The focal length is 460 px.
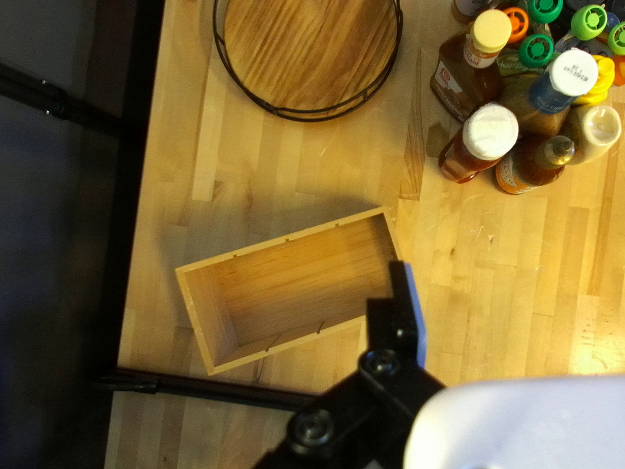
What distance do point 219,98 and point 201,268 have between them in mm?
254

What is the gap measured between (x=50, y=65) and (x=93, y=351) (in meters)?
0.47

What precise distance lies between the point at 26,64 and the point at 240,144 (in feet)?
1.02

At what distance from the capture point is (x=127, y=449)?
0.64 metres

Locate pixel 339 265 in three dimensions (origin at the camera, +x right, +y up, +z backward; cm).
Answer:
(3.7, -4.2, -60.9)

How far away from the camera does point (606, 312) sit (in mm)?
573

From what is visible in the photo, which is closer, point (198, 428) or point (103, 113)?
point (198, 428)

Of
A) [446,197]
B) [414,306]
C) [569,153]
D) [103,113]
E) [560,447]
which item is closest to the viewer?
[560,447]

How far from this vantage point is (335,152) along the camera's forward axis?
0.62m

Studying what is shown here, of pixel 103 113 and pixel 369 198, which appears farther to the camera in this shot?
pixel 103 113

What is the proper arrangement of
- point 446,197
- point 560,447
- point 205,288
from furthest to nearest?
point 446,197 → point 205,288 → point 560,447

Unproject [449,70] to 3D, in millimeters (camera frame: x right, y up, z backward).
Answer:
(153, 183, -499)

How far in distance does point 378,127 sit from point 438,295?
0.791 feet

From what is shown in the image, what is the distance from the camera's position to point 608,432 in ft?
0.22

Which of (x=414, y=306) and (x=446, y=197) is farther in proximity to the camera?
(x=446, y=197)

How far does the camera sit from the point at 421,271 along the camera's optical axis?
60.4 cm

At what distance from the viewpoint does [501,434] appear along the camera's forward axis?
6.8 centimetres

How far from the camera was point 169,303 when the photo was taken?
646mm

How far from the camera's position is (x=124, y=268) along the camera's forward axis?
850mm

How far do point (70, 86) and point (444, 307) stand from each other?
25.73 inches

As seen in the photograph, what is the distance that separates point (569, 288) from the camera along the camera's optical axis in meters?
0.58

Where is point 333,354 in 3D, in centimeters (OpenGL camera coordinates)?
(2.9, -16.2, -61.3)

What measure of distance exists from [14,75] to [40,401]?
18.54 inches
